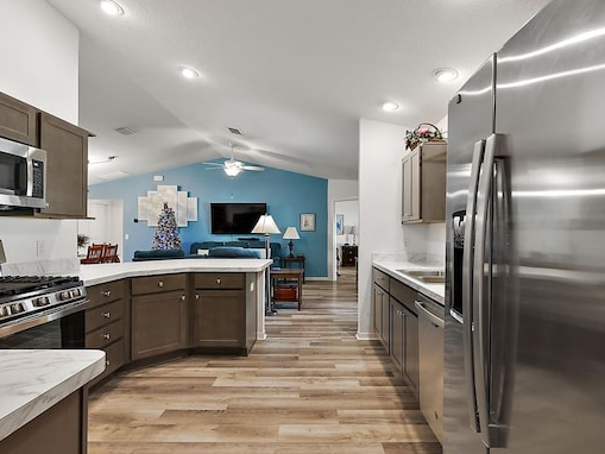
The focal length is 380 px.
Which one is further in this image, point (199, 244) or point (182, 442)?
point (199, 244)

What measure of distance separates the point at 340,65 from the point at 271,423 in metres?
2.74

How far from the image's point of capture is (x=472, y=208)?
1.04 m

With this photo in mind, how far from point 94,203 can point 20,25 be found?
8307 mm

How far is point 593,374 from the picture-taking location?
0.65m

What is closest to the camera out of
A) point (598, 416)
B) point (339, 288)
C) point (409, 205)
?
point (598, 416)

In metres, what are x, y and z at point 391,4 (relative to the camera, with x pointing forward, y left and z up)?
(2.25, -0.53, 1.33)

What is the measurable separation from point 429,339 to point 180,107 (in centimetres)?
476

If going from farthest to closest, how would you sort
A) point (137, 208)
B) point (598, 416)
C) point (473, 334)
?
point (137, 208), point (473, 334), point (598, 416)

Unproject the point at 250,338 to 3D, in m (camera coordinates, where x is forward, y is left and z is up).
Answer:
(3.80, 0.52, -1.11)

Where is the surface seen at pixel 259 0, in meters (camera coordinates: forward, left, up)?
(2.47, 0.28, 1.47)

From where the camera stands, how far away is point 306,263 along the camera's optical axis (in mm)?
9781

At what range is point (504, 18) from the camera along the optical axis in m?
2.10

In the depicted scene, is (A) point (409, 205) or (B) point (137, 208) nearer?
(A) point (409, 205)

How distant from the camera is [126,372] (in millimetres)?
3248

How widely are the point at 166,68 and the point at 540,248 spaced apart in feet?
13.3

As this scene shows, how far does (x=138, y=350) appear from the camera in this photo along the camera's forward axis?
10.7 feet

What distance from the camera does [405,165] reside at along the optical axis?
13.4 ft

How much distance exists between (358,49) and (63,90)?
2.43 metres

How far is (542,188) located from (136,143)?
301 inches

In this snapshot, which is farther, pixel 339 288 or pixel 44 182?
pixel 339 288

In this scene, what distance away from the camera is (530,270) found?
83cm

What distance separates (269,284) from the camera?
5838 millimetres
